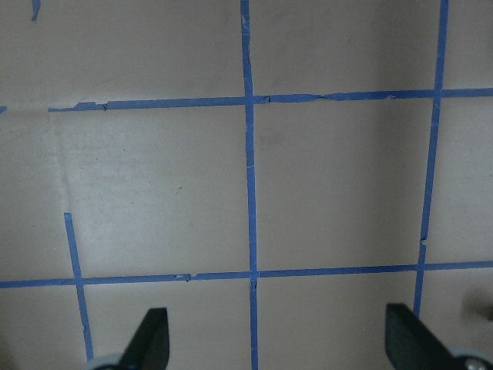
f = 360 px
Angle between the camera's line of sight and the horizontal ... 75 deg
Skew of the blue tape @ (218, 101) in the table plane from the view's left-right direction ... 2 deg
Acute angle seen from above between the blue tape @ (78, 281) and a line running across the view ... 89 deg
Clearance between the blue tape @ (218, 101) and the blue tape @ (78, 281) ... 134 mm
